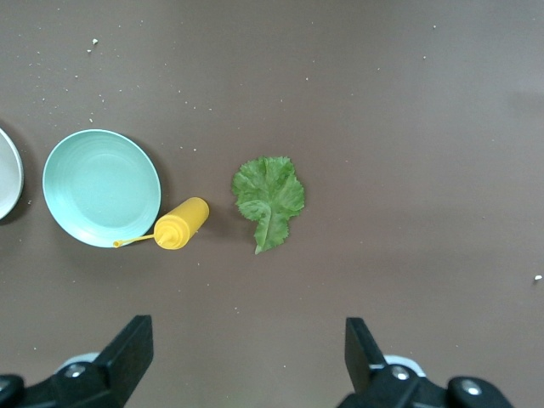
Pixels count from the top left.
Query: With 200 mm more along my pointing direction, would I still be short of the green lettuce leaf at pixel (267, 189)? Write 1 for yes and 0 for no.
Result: 1
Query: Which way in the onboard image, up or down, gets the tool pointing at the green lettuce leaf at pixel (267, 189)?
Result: Up.
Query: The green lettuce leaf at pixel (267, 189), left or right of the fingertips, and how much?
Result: Right: 3 mm.
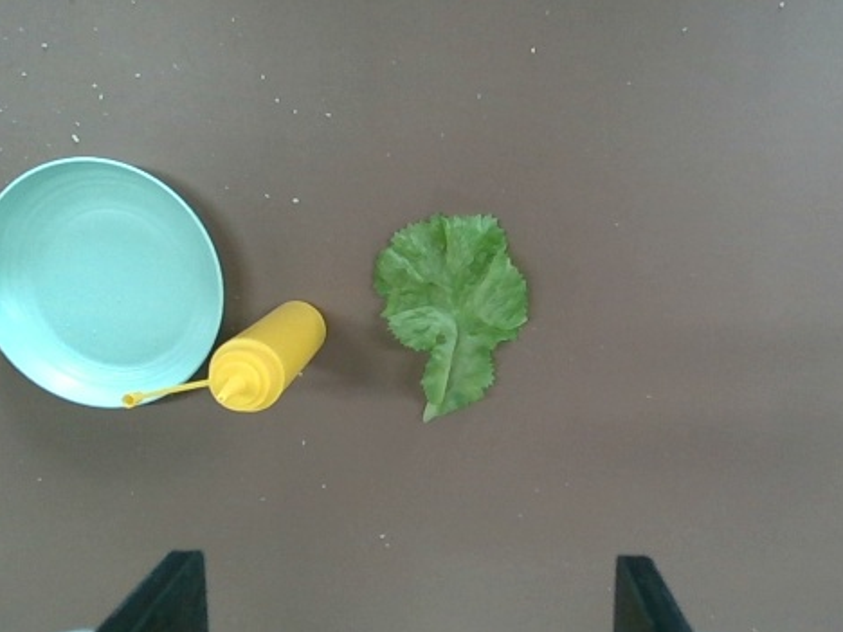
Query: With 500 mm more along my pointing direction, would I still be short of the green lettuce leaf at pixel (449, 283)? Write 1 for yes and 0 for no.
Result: 0
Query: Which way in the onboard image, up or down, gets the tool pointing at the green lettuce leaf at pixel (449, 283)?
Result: Up.
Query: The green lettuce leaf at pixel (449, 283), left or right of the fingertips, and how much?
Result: Right: 3 mm.
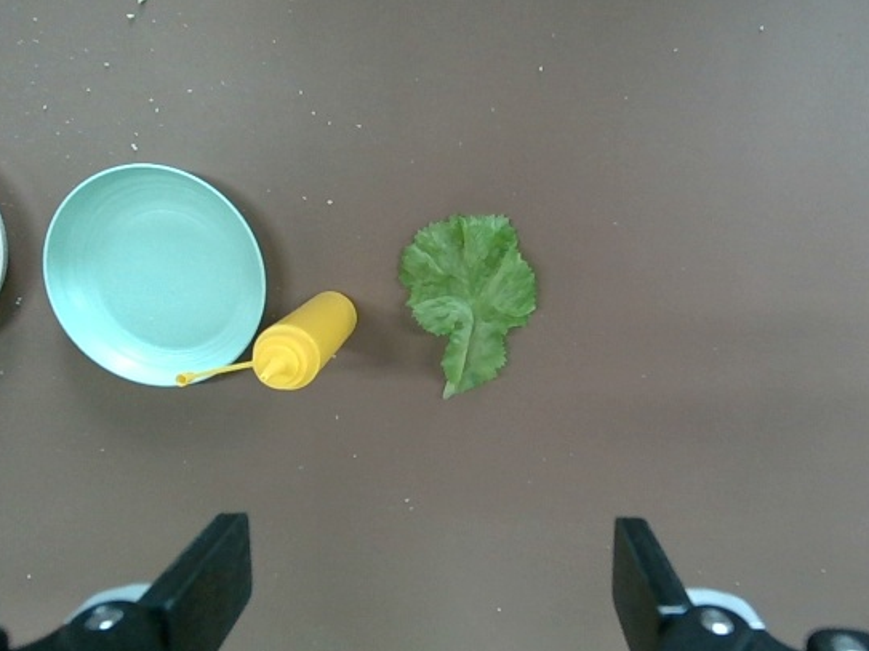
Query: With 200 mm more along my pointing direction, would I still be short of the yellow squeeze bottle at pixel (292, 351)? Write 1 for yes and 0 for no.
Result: 1
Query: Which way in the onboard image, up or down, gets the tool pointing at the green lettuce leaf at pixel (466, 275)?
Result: Up.
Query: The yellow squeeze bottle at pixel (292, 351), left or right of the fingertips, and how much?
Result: Left: 114 mm.
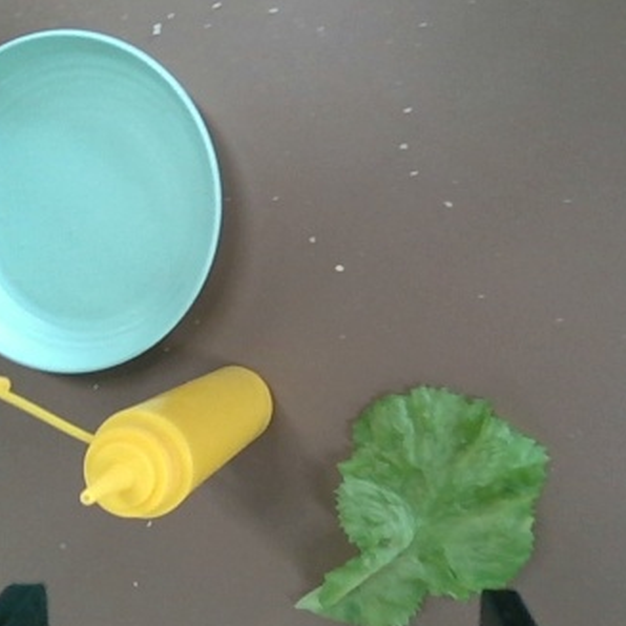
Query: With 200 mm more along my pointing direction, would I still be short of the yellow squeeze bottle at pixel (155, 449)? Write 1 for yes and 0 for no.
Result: 0
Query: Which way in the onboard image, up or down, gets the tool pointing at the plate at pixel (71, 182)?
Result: Up.
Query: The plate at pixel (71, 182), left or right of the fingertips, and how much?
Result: Left: 138 mm.
